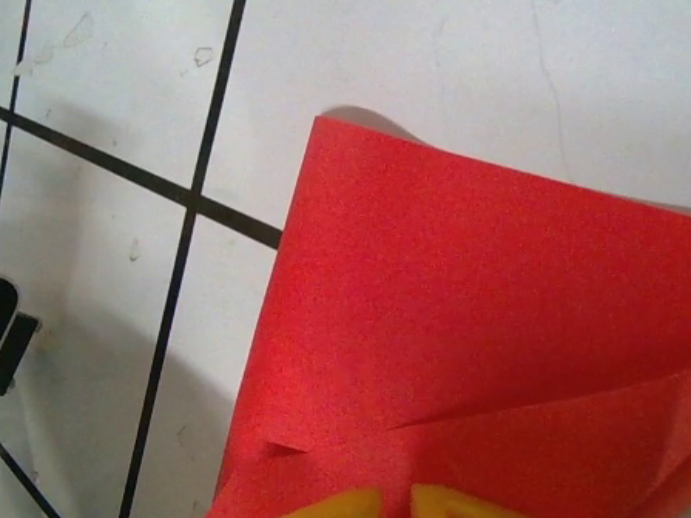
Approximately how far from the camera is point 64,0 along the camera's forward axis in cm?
17.7

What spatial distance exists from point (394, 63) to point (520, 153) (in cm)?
2.9

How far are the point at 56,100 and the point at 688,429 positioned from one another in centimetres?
17.6

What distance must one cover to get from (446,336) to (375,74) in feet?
0.151

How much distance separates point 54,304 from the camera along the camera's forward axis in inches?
6.88

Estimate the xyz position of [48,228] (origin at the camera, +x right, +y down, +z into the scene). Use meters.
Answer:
(-0.084, -0.008, 0.179)

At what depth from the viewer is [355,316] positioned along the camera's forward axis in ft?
0.331

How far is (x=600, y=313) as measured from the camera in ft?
0.247

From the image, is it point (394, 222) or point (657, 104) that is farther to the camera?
point (394, 222)

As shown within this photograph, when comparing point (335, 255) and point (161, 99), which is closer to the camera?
point (335, 255)

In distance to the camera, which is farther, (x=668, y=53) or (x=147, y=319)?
(x=147, y=319)

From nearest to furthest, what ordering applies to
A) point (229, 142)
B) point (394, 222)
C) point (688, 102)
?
point (688, 102) < point (394, 222) < point (229, 142)

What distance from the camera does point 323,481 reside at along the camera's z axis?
10.2 cm

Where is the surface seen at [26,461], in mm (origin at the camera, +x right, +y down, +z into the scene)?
(-95, 61, 184)

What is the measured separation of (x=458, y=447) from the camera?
0.086m

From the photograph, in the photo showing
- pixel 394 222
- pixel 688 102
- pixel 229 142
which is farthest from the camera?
pixel 229 142

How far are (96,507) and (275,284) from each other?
89 mm

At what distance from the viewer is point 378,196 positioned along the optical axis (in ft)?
0.326

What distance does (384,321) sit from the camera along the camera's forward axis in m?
0.097

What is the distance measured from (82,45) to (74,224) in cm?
4.8

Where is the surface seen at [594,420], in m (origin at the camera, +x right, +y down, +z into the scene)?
(0.031, 0.020, 0.073)

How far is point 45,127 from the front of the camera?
7.16 inches

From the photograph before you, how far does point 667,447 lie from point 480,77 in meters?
0.057
